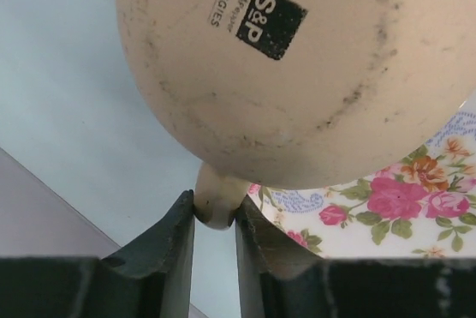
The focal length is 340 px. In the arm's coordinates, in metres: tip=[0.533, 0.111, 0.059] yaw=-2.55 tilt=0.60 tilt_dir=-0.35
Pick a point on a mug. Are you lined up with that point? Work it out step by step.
Mug: at (282, 62)
Going straight down, the gripper lands at: (216, 198)
Gap right in the picture ≈ 0.035 m
Gap up in the picture ≈ 0.066 m
Picture right, in the arm's axes = (cos(yaw), sin(yaw)) = (cos(-2.55), sin(-2.55)) = (-0.830, -0.558)
Picture up, in the arm's axes = (-sin(yaw), cos(yaw)) = (0.558, -0.830)
Move = gap right × picture right + gap up × picture up = 0.035 × (-0.830, -0.558) + 0.066 × (0.558, -0.830) = (0.008, -0.074) m
Target = tip + move = (0.533, 0.111) + (0.008, -0.074) = (0.541, 0.037) m
Distance to move = √(0.008² + (-0.074)²) = 0.074 m
Lined up (within 0.02 m)? 0.074 ≥ 0.02, so no
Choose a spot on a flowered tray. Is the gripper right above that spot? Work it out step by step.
Flowered tray: at (424, 207)
Going straight down, the gripper lands at: (216, 198)
Gap right in the picture ≈ 0.089 m
Gap up in the picture ≈ -0.008 m
Picture right, in the arm's axes = (cos(yaw), sin(yaw)) = (cos(-2.55), sin(-2.55)) = (-0.830, -0.558)
Picture up, in the arm's axes = (-sin(yaw), cos(yaw)) = (0.558, -0.830)
Move = gap right × picture right + gap up × picture up = 0.089 × (-0.830, -0.558) + (-0.008) × (0.558, -0.830) = (-0.078, -0.043) m
Target = tip + move = (0.533, 0.111) + (-0.078, -0.043) = (0.455, 0.068) m
Distance to move = √((-0.078)² + (-0.043)²) = 0.089 m
Lined up (within 0.02 m)? 0.089 ≥ 0.02, so no
